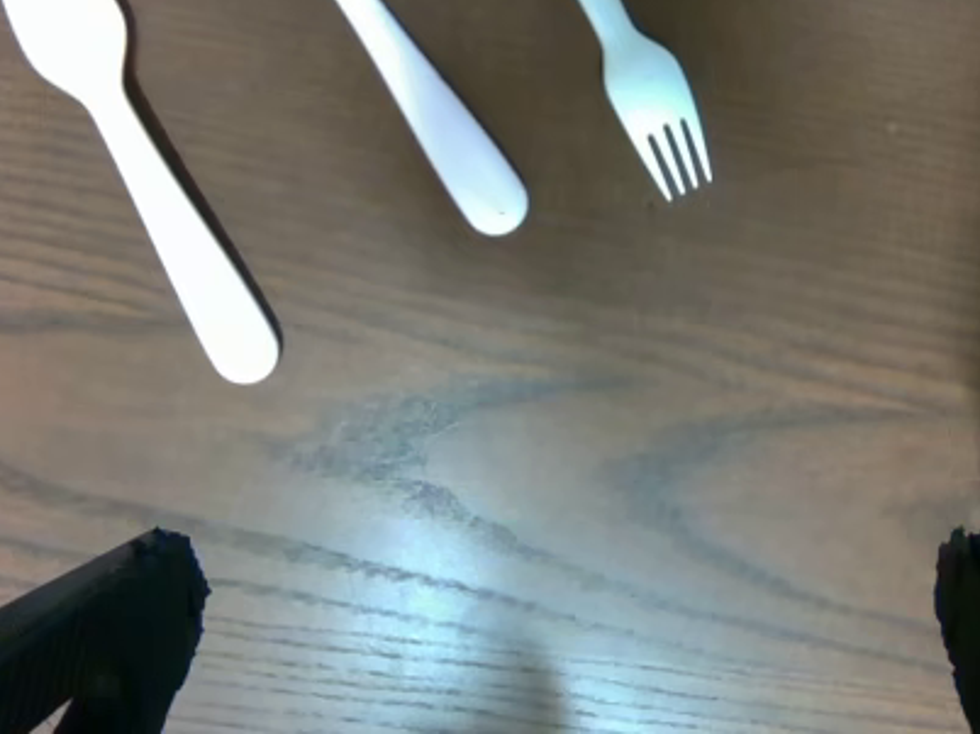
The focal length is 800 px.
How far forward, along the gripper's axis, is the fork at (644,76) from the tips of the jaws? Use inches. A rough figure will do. Approximately 8 in.
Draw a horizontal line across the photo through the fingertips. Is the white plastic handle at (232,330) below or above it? In the photo, the white plastic handle at (232,330) is above the fingertips.
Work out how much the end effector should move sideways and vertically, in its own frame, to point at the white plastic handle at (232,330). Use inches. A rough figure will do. The alignment correction needed for the white plastic handle at (232,330) in the tool frame is 4 in left and 2 in down.
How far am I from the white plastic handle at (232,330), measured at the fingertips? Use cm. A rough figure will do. About 20 cm.
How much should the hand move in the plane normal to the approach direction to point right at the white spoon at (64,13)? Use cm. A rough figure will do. To center the white spoon at (64,13) on the tool axis, the gripper moves 17 cm left and 4 cm up.
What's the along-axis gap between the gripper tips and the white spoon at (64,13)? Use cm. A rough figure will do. About 20 cm.
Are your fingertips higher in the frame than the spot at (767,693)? Yes.
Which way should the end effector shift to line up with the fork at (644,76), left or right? Right, that's it.
